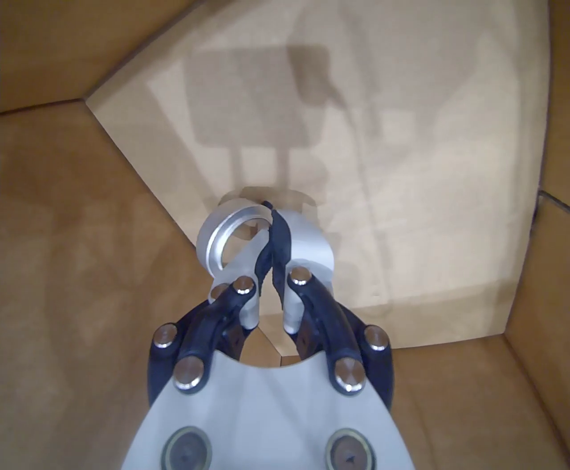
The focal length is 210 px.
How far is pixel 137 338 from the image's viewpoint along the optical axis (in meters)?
0.108

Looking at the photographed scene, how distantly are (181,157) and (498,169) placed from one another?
17.2cm

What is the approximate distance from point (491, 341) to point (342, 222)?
0.195 meters

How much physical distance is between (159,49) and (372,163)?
115 mm

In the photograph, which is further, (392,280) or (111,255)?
(392,280)

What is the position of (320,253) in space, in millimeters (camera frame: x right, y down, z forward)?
(20, 13, 96)

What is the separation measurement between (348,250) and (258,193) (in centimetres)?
7.2

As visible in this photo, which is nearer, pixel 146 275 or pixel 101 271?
pixel 101 271

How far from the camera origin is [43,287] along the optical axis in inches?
3.13

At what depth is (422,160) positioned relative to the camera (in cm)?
10.4

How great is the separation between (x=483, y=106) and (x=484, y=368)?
8.28 inches

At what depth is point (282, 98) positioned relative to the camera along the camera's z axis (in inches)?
3.85

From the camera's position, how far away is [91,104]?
0.364 ft

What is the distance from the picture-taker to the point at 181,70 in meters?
0.097

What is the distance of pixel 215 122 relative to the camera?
10.8 cm

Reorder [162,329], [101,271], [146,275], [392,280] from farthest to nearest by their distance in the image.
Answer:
[392,280], [146,275], [101,271], [162,329]

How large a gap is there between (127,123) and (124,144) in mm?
13

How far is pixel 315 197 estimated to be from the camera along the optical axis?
12.4cm

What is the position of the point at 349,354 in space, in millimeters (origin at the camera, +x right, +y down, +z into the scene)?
(22, 38, 61)

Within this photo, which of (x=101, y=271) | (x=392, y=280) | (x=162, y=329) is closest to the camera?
(x=162, y=329)

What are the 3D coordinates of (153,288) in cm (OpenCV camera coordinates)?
(-7.2, 3.7, 12.4)

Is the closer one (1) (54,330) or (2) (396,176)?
(1) (54,330)

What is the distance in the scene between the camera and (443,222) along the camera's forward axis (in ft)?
0.397
